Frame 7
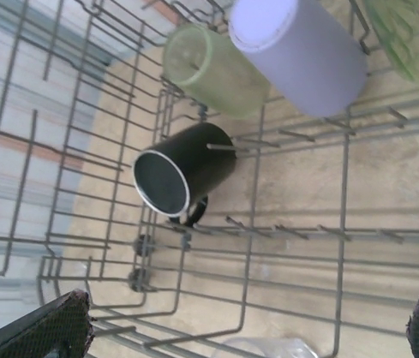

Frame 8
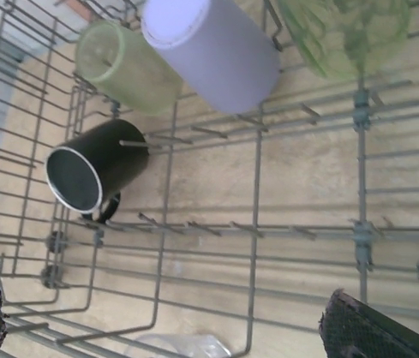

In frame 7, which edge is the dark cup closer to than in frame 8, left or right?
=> right
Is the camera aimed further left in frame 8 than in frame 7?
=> no
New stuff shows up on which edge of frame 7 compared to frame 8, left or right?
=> left
